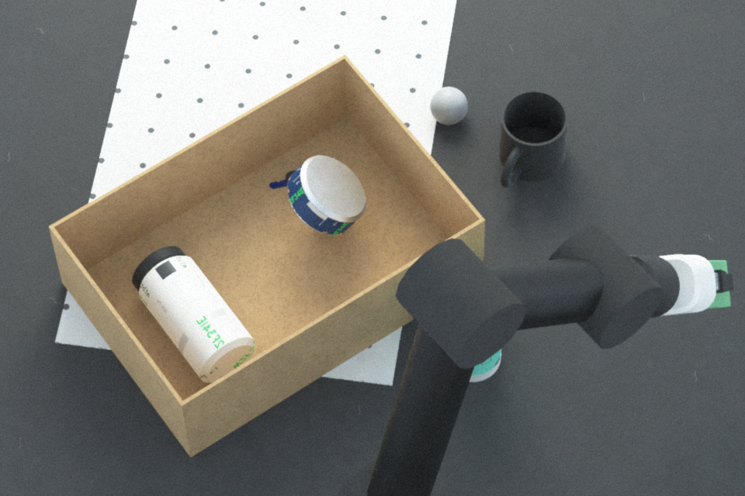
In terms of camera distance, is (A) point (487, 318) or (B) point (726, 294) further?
(B) point (726, 294)

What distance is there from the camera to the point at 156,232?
291.9 centimetres

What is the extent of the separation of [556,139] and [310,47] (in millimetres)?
334

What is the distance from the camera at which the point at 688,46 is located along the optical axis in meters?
3.04

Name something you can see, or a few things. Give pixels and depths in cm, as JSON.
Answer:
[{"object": "ball", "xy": [448, 105], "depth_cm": 295.4}, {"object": "jar", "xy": [192, 313], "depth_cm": 278.8}]

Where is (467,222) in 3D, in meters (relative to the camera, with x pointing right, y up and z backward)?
(0.102, 0.027, -2.825)

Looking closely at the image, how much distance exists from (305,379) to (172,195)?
0.26m

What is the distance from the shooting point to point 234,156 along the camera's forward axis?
2907 mm

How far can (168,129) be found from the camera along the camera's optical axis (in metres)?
2.99

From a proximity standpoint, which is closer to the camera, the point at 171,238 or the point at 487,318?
the point at 487,318

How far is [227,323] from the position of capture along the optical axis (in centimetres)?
278.4

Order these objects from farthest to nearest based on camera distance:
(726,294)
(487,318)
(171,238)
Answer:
(171,238) > (726,294) > (487,318)

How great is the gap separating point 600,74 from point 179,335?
0.59 meters

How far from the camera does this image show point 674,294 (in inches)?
100.54

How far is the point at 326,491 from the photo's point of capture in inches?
108.69

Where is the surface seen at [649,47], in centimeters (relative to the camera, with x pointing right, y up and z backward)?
(31.9, 23.1, -303.8)

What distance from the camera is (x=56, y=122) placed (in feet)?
9.84

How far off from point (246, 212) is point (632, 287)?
2.127 feet
